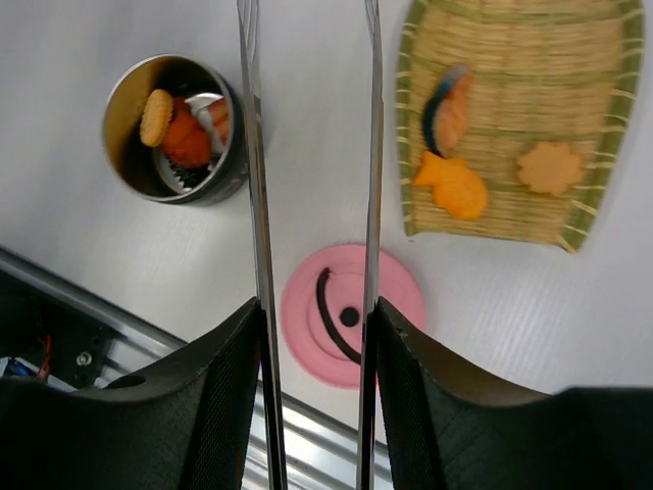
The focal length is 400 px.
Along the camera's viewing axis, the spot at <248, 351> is 4 in out.
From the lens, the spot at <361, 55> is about 14 in away.
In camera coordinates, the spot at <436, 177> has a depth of 12 in.
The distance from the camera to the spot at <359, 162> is 14 in.
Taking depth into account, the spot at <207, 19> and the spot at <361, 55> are 6 in apart.
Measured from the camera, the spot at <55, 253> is 16 in away.
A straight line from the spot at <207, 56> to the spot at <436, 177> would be 10 in long.
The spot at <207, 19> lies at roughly 15 in from the camera.
